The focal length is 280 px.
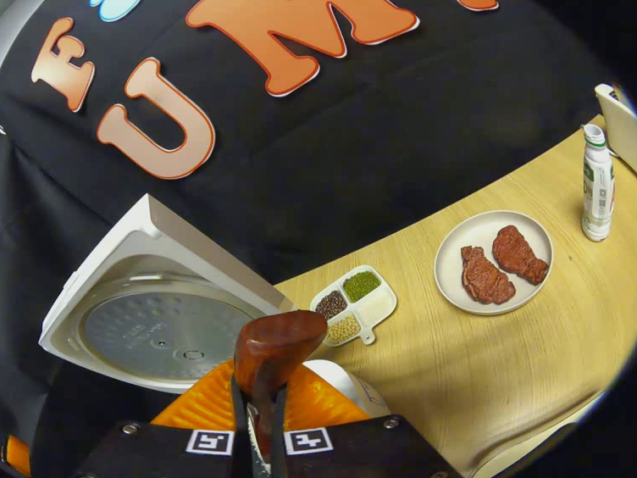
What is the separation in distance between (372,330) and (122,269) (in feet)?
1.405

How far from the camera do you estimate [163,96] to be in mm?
436

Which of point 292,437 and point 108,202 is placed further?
point 108,202

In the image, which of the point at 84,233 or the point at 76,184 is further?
the point at 84,233

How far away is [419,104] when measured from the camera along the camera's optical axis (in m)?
0.479

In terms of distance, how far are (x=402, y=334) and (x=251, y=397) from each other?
1.296 ft

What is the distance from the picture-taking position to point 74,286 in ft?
0.466

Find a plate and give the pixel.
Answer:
(495, 293)

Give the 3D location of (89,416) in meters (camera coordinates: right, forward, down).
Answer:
(-0.593, 0.394, 0.596)

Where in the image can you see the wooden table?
(499,365)

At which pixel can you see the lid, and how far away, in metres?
(161, 322), 0.188 metres

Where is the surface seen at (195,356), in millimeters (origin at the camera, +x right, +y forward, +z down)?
(-120, 235, 139)

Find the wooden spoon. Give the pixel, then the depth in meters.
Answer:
(276, 344), 0.085 meters

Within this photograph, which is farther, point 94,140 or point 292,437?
point 94,140

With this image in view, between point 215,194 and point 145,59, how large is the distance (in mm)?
417

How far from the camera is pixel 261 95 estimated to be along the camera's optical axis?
0.461 meters

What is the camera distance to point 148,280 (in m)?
0.158

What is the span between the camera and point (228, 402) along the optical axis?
86 mm

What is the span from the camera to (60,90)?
0.352 metres

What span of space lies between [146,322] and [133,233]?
0.105 meters

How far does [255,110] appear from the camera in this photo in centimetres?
48.5

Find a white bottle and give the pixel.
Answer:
[597, 183]
